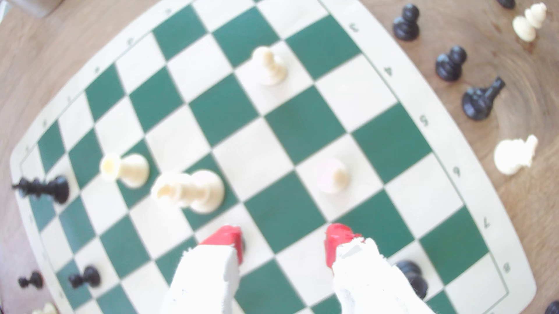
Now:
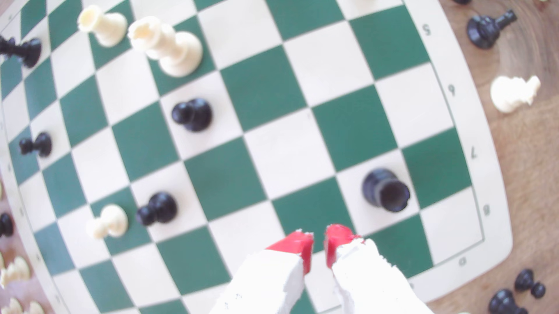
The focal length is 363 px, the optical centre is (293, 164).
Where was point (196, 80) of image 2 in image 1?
[223, 214]
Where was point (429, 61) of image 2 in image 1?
[431, 151]
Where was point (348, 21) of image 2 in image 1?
[350, 133]
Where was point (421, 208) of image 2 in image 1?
[445, 284]
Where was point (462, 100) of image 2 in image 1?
[468, 177]
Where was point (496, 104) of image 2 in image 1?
[501, 170]
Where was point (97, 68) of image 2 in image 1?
[129, 208]
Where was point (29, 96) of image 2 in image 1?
[68, 231]
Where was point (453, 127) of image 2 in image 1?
[463, 206]
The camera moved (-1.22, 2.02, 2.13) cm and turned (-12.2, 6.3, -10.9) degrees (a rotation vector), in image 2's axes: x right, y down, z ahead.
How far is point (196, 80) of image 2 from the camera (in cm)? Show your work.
In image 1: (223, 214)
Lens distortion: too large to triangulate
Estimated depth: about 18.1 cm
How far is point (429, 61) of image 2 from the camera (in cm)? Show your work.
In image 1: (431, 151)
Lens distortion: too large to triangulate
Estimated depth: about 17.8 cm
